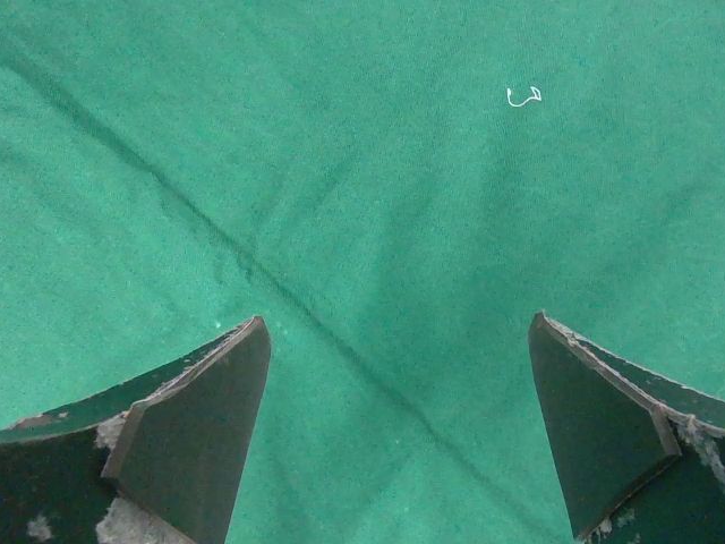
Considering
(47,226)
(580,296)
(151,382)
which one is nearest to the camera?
(151,382)

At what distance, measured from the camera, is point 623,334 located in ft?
0.840

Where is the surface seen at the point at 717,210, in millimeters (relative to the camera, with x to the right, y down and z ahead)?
(200, -35, 258)

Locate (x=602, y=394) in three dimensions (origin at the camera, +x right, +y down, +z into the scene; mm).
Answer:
(47, 24, 92)

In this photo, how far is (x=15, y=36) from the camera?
22.6 cm

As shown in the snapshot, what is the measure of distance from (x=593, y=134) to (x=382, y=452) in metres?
0.199

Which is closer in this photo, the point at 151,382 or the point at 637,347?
the point at 151,382

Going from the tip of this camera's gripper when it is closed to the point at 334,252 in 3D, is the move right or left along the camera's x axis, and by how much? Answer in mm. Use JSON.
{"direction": "left", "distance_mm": 24}

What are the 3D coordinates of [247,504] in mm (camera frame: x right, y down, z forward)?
(-56, 114, 243)

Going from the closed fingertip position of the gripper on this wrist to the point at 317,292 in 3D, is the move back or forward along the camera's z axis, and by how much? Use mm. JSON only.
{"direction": "forward", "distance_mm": 93}

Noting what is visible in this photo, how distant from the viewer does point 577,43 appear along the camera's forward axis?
247 millimetres

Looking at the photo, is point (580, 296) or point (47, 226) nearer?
point (47, 226)

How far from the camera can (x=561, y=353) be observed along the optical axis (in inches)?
4.58

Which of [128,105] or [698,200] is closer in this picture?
[128,105]

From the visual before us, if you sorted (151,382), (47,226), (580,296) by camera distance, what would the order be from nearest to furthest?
(151,382), (47,226), (580,296)

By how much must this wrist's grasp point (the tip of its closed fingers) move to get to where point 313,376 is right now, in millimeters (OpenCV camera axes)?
(-35, 34, 94)

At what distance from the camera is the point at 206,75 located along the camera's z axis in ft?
0.766

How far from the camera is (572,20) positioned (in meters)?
0.247

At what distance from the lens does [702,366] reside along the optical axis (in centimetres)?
26.1

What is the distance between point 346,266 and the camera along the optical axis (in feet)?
0.795

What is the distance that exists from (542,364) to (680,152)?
7.75 inches

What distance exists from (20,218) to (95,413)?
189mm

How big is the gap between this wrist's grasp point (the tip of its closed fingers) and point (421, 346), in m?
0.102

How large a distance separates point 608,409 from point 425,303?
15.8 centimetres

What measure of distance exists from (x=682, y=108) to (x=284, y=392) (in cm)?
26.0

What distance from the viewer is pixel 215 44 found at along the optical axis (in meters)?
0.233

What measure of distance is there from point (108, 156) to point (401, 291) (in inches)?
5.87
